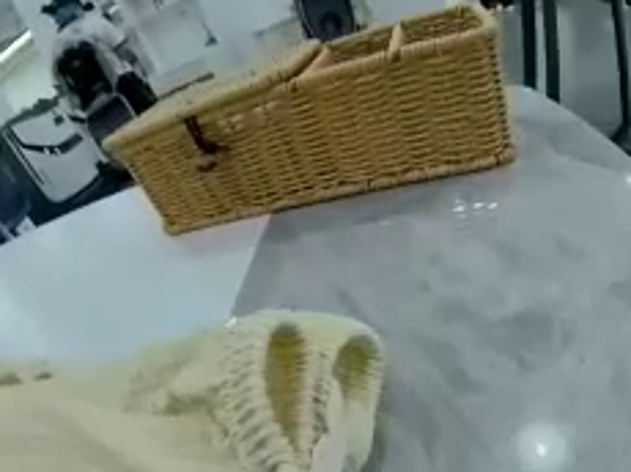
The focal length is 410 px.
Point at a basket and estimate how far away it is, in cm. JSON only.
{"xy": [407, 102], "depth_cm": 25.0}
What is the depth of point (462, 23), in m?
0.294
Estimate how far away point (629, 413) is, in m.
0.121
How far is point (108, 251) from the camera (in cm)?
41.8
